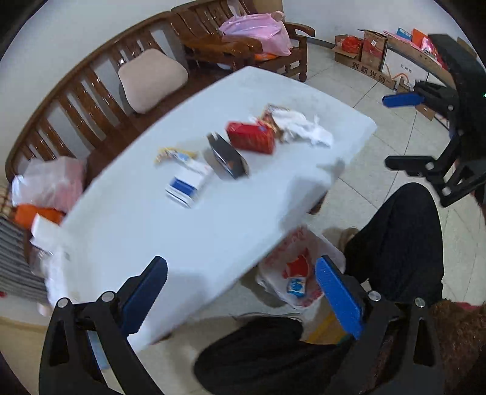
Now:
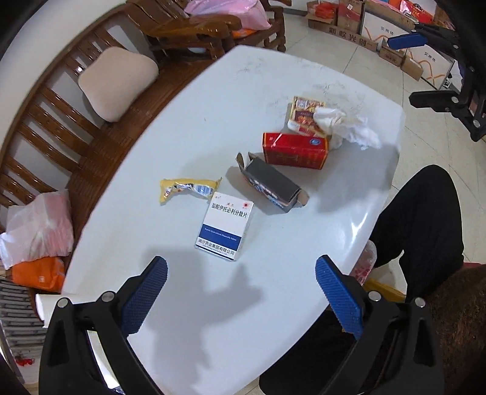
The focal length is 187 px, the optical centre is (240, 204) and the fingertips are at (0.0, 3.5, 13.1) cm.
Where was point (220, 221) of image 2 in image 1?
[186, 176]
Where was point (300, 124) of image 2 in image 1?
[262, 120]
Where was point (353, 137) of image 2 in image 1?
[304, 133]
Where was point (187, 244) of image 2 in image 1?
[162, 192]
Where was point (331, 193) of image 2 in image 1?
[274, 172]
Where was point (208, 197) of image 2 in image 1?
[185, 162]
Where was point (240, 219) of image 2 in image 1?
[199, 176]
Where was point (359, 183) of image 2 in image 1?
[302, 169]
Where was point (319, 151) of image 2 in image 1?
[266, 138]
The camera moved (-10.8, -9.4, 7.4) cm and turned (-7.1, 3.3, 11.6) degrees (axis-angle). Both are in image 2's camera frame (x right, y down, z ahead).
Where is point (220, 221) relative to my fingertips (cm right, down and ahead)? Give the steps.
In image 1: (186, 176)
Lens distortion: small
With the camera's turn undone = (186, 176) rotated by (7.1, -3.3, -11.6) degrees = (166, 164)
Disparity in y = 164 - 221 = -57 px
Pixels from centre = 164 - 204 = -40 px
Depth = (focal length × move down - pixels from centre × move ahead) / disparity = (187 × (-9.4) - (-40) × 7.4) / (-57) = (-1757.8 - (-296)) / (-57) = -1461.8 / (-57) = 25.6 cm
Right of the camera = (x - centre x) × depth / focal length = (220 - 240) × 25.6 / 187 = -2.7 cm
Down from the camera = (y - centre y) × depth / focal length = (221 - 204) × 25.6 / 187 = 2.3 cm
Offset = (right, down, depth) - fingertips = (-2.7, 2.3, 25.6) - (0.0, 3.5, 13.1) = (-2.7, -1.2, 12.5) cm
Is that point where the fingertips would close? no
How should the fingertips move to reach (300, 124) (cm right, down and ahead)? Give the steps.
In image 1: (262, 120)
Lens distortion: too large to triangulate
Estimated depth ≈ 23.6 cm
Right of the camera ≈ 8.4 cm
Down from the camera ≈ -11.3 cm
Offset = (right, down, depth) - fingertips = (8.4, -11.3, 23.6) - (0.0, 3.5, 13.1) = (8.4, -14.8, 10.5) cm
Is that point where the fingertips would close? no
